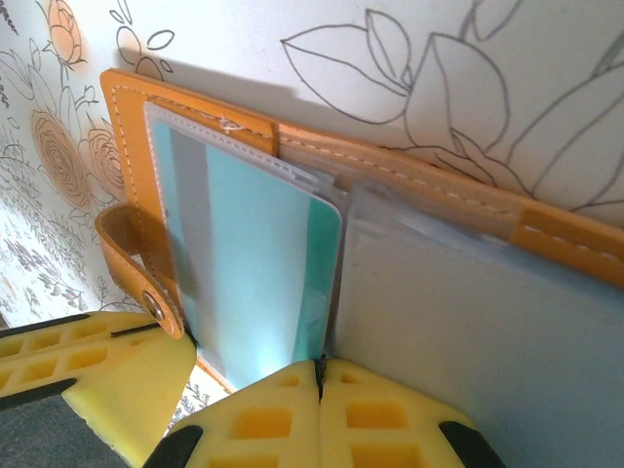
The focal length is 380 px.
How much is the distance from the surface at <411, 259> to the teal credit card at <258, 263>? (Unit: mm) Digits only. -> 38
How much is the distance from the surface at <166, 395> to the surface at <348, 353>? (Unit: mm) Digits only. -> 67
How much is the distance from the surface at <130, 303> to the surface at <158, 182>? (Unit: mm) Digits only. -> 92
